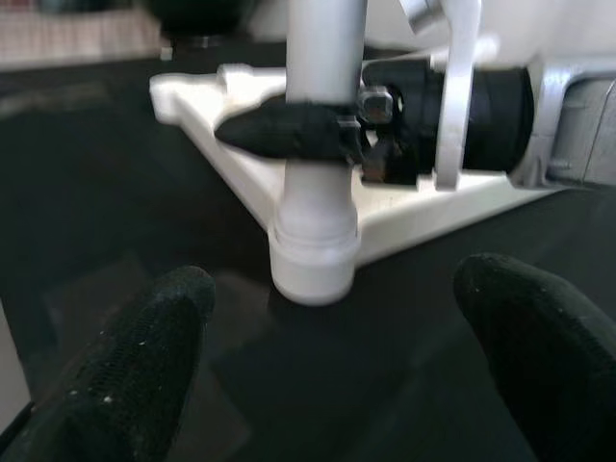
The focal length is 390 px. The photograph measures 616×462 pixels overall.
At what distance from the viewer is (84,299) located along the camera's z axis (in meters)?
0.235

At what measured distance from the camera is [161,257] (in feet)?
0.877

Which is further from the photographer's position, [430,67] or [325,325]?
[325,325]

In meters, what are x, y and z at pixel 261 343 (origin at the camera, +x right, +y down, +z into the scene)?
(-0.028, 0.062, 0.219)

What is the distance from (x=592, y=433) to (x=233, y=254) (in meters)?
0.234

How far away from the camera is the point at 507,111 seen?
0.506 ft

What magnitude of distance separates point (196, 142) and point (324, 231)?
9.30 inches

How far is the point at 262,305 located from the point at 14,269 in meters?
0.161

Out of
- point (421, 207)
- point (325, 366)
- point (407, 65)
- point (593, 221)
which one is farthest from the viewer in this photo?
point (593, 221)

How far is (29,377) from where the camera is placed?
0.196 m

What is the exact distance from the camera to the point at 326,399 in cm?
19.6

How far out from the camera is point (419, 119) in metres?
0.161

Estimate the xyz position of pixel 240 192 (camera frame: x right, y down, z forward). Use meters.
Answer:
(-0.058, -0.033, 0.321)

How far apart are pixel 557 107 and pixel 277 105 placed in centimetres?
11.3

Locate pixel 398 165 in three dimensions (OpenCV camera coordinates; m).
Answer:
(0.039, -0.030, 0.175)

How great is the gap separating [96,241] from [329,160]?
19.0 centimetres

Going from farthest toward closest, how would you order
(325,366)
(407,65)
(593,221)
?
(593,221)
(325,366)
(407,65)

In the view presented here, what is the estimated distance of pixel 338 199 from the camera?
0.671ft

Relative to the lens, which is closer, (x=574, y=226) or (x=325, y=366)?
(x=325, y=366)

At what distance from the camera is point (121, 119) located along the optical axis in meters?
0.438

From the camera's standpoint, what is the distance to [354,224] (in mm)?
224
